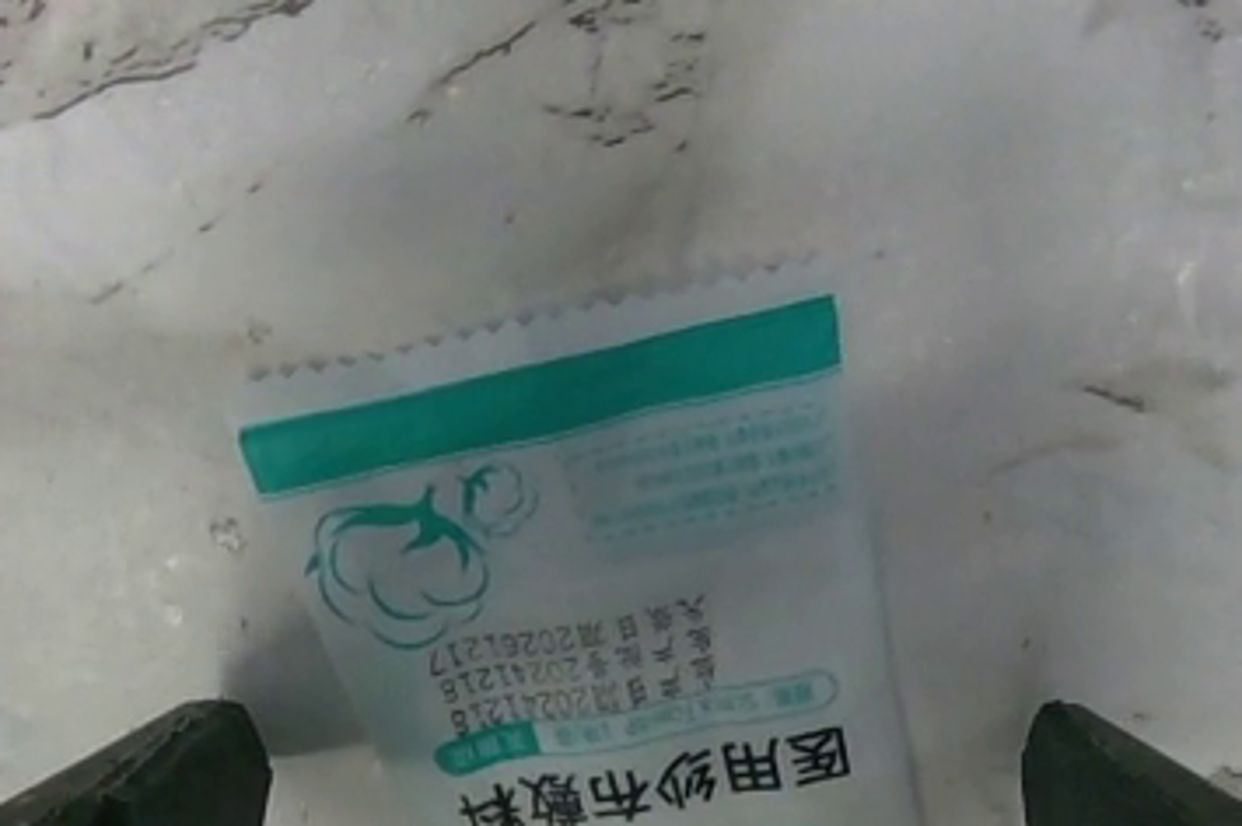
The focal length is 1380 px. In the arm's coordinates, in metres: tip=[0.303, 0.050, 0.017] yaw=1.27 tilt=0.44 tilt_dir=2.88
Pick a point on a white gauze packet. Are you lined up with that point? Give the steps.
White gauze packet: at (582, 533)
Where the gripper would land: (637, 718)
Error right in the image ≈ -0.005 m
Error up in the image ≈ 0.023 m
Image right, in the arm's axes = (cos(yaw), sin(yaw)) = (cos(1.27), sin(1.27)) = (0.296, 0.955)
Image up, in the arm's axes = (-sin(yaw), cos(yaw)) = (-0.955, 0.296)
Move = error right × image right + error up × image up = -0.005 × (0.296, 0.955) + 0.023 × (-0.955, 0.296) = (-0.023, 0.002) m
New position = tip + move = (0.303, 0.050) + (-0.023, 0.002) = (0.280, 0.052) m
Distance to move = √((-0.023)² + 0.002²) = 0.023 m
Lined up (within 0.02 m)? 0.023 ≥ 0.02, so no
